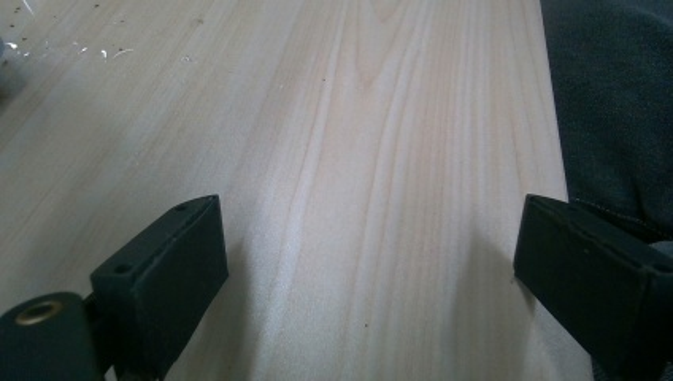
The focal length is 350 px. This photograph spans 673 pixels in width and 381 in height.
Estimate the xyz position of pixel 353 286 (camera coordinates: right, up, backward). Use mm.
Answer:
(5, -28, -101)

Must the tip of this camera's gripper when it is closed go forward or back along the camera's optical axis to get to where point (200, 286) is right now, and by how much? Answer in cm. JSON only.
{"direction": "back", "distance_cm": 3.4}

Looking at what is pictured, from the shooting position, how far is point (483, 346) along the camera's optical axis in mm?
95

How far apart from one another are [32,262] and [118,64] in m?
0.08

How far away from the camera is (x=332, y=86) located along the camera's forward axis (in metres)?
0.14

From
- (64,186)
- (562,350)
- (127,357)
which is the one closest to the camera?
(127,357)

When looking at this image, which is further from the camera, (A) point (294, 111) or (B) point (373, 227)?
(A) point (294, 111)

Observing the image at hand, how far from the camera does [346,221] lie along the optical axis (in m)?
0.11

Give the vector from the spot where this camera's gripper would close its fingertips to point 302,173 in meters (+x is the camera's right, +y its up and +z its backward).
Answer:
(-0.021, 0.013, -0.006)

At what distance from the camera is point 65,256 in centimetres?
10.4

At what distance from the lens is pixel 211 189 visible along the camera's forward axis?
116 millimetres

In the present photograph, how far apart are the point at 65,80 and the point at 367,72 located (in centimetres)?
12.2

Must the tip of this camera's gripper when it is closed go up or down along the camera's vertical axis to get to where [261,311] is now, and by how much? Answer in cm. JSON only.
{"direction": "down", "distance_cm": 2.7}

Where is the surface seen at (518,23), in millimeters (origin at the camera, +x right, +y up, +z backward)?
(85, 79, -160)

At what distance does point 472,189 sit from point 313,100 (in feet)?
0.22

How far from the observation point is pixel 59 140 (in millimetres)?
123

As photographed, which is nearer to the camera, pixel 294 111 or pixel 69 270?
pixel 69 270

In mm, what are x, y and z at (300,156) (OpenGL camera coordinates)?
(-13, 12, -122)

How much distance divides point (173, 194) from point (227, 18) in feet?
0.30

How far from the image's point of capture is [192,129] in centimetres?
12.7

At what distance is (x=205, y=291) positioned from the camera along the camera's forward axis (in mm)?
81

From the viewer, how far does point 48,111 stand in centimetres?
12.9

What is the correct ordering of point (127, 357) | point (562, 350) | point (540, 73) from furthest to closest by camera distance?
point (540, 73)
point (562, 350)
point (127, 357)

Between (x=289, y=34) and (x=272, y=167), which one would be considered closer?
(x=272, y=167)

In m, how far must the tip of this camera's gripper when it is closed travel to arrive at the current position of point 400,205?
0.01

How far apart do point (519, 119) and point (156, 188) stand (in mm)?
135
